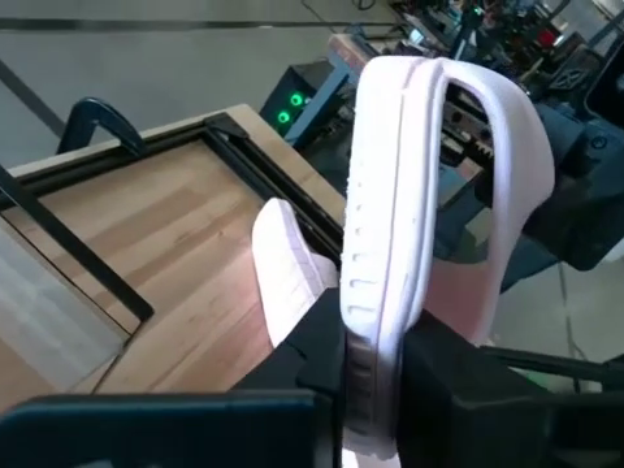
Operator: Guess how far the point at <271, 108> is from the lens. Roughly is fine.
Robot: 219 cm.
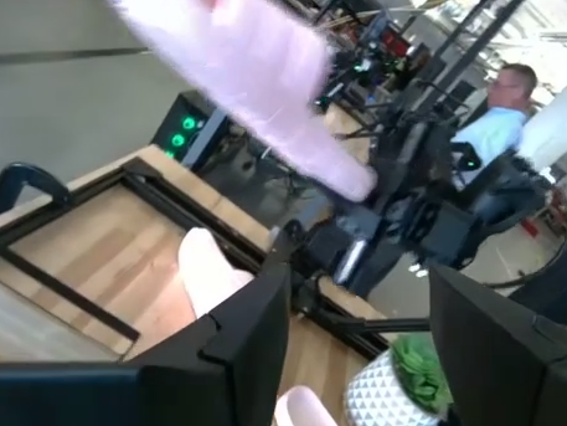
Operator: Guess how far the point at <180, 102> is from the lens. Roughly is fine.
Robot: 220 cm.
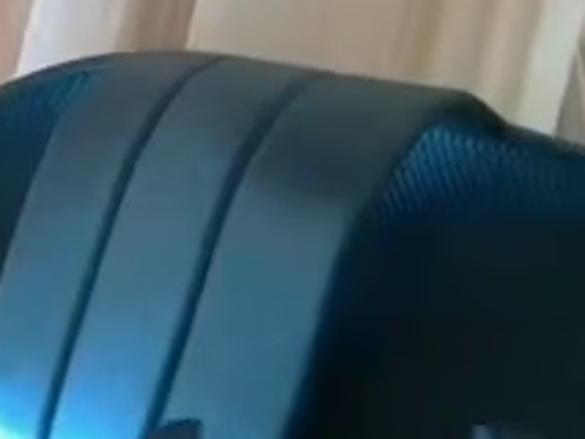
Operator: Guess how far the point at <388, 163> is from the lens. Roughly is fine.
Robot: 14 cm.
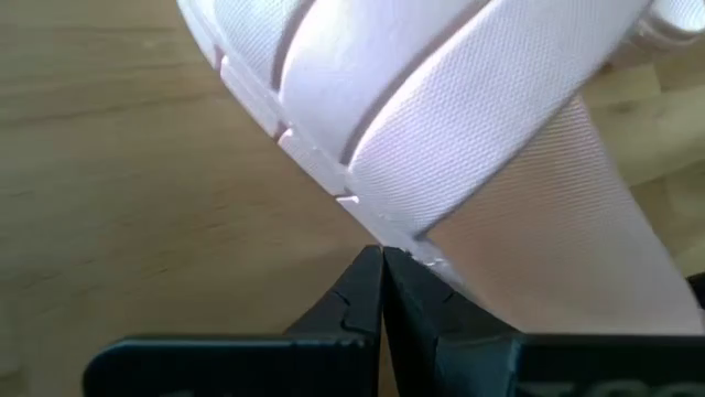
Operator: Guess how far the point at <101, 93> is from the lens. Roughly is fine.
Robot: 9 cm.
